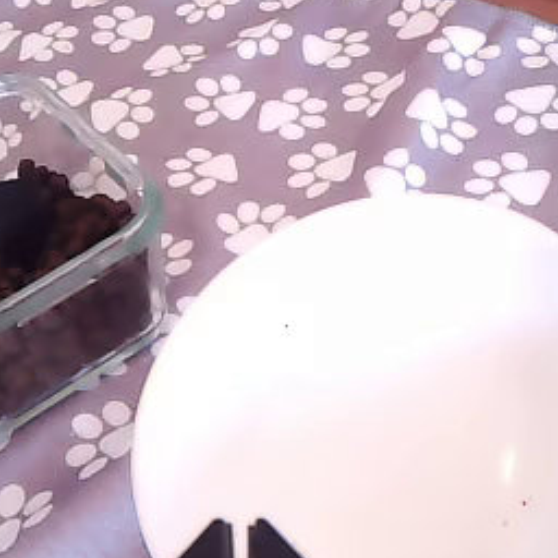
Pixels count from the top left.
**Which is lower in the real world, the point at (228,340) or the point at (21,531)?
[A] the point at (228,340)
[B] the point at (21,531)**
B

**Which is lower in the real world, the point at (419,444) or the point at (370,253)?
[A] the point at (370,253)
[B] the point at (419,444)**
B

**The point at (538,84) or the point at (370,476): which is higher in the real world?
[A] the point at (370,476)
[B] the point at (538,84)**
A

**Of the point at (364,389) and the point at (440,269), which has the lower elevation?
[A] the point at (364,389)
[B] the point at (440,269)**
A

